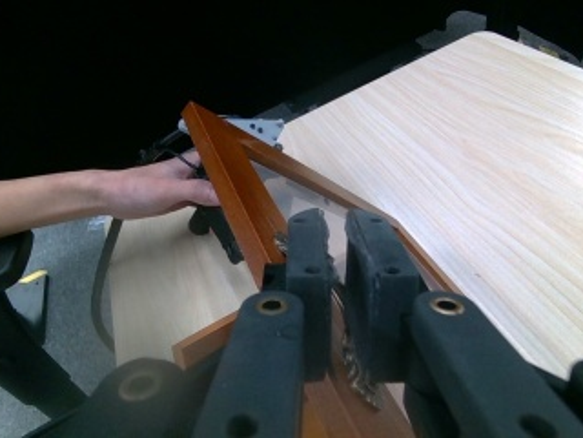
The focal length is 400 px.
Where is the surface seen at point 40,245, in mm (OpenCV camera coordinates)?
(-1053, 111, 1680)

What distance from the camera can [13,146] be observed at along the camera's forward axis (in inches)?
32.01

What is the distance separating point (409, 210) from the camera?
398mm

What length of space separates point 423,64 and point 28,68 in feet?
2.331

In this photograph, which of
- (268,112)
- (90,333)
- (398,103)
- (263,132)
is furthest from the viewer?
(90,333)

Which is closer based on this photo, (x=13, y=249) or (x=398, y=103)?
(x=13, y=249)

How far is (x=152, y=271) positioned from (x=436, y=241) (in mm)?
300

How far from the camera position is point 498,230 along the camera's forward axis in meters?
0.352

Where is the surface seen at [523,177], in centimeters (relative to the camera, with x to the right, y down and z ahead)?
(22.7, -4.0, 38.1)

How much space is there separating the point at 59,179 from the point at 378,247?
374mm

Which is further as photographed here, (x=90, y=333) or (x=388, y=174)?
(x=90, y=333)

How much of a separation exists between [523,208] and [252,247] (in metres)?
0.309

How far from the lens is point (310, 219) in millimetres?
111

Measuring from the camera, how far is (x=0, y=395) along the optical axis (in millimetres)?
1231

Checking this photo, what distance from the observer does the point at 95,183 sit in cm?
36.9

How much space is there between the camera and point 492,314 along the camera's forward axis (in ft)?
1.000

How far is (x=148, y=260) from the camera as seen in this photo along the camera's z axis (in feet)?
1.486

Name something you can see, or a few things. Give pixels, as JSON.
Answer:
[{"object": "matching reddish-brown framed lid", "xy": [228, 187]}]
